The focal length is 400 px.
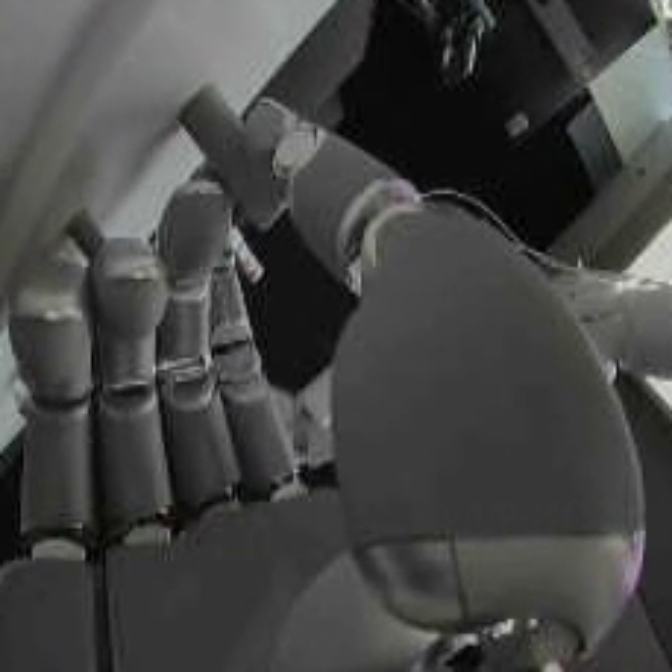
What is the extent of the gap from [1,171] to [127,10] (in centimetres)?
3.9

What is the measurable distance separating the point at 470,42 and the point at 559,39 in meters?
0.246

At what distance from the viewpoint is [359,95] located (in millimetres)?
2623

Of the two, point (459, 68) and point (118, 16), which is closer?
point (118, 16)

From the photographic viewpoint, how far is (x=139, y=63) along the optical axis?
0.079m

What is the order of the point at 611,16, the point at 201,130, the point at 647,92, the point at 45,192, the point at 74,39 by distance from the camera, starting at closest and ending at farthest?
the point at 74,39
the point at 45,192
the point at 201,130
the point at 611,16
the point at 647,92

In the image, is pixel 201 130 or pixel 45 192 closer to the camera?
pixel 45 192

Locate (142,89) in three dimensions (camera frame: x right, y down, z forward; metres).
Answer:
(-0.052, -0.053, 0.089)

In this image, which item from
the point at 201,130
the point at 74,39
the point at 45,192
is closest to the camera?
the point at 74,39

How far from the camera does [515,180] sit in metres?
2.611

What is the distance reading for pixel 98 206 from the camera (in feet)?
0.377

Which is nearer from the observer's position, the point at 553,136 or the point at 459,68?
the point at 459,68

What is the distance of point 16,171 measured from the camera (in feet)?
0.210

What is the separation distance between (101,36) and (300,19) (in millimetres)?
132

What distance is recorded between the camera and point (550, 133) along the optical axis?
2.485 meters

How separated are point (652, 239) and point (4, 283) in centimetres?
288.0

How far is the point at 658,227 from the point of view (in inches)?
79.33

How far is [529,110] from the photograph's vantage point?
989 millimetres

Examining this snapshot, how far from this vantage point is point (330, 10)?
0.203 m

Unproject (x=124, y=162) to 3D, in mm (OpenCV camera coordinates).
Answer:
(-69, -44, 111)

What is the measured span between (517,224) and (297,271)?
1.613 meters

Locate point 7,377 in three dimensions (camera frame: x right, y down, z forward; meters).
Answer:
(-0.146, 0.020, 0.138)

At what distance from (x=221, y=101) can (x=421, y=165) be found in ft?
9.195
